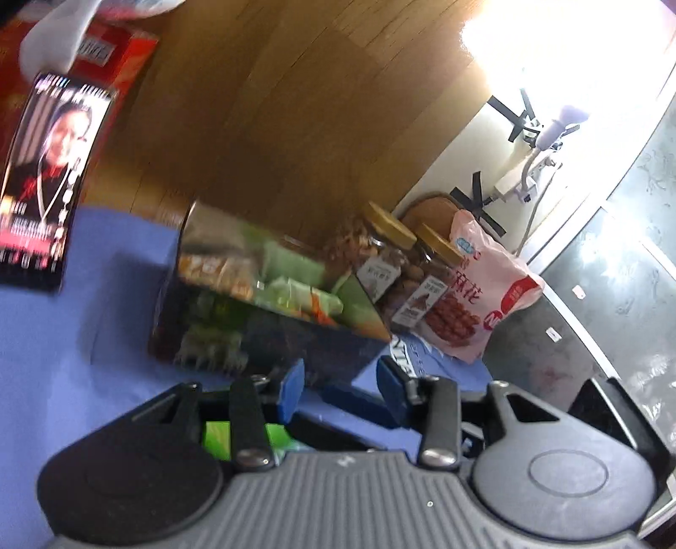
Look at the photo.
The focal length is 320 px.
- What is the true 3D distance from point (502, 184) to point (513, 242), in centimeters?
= 22.1
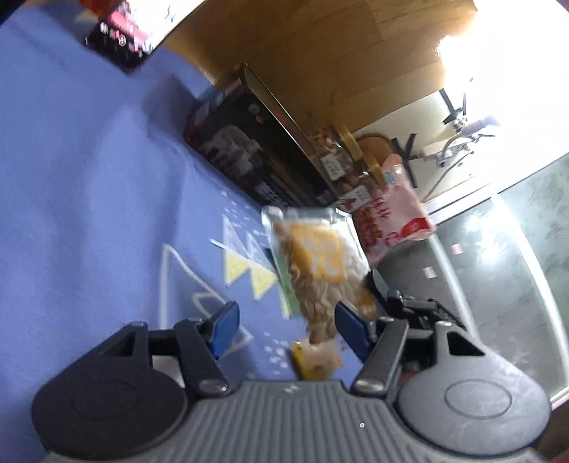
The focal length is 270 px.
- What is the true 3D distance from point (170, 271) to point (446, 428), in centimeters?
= 16.3
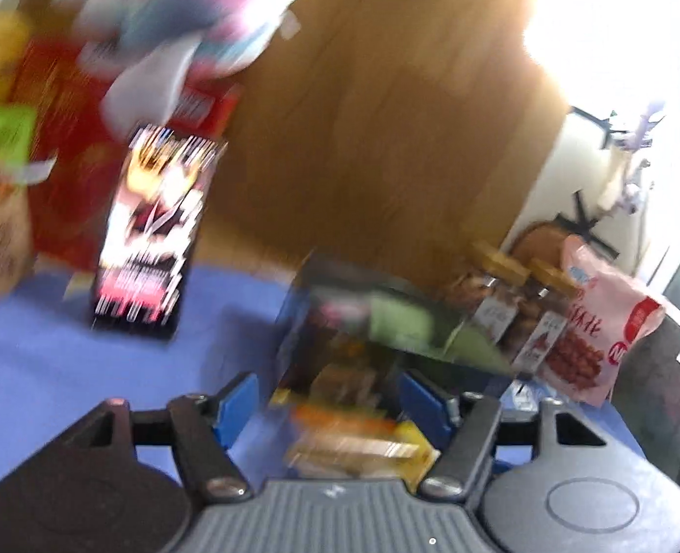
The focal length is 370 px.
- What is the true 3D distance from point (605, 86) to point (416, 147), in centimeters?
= 36.9
